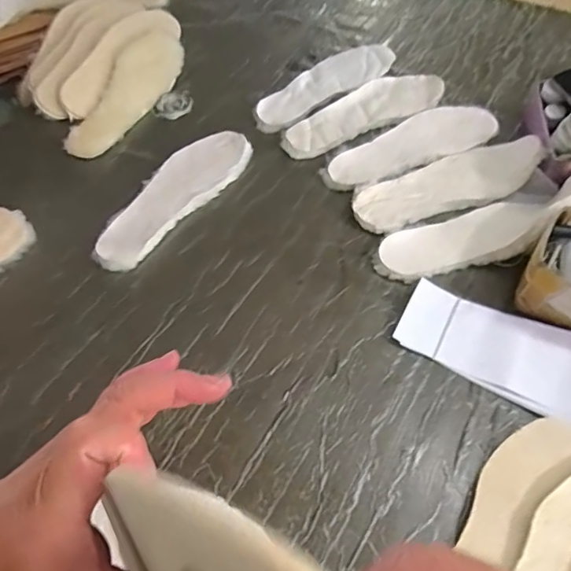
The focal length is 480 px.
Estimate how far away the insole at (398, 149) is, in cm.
72.0
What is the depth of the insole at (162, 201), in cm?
68.3
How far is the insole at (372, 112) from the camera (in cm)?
75.8
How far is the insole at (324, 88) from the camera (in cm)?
80.4
